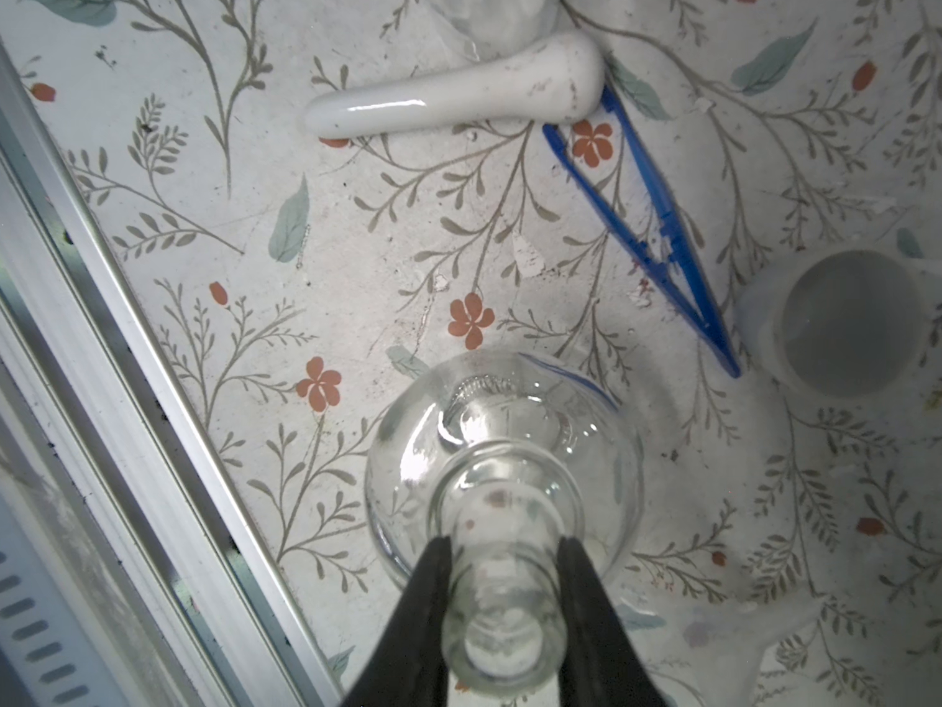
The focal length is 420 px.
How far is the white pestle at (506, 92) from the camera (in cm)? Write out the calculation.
Physical span ≈ 9.1 cm
Edge pixels: (334, 138), (603, 67)
Span in the image = sqrt((603 - 334)^2 + (138 - 67)^2) = 278 px
Distance from the camera = focal length * physical span / span in the image = 420 * 9.1 / 278 = 13.7 cm
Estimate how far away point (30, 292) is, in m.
0.16
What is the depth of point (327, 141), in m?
0.15
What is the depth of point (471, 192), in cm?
15.2
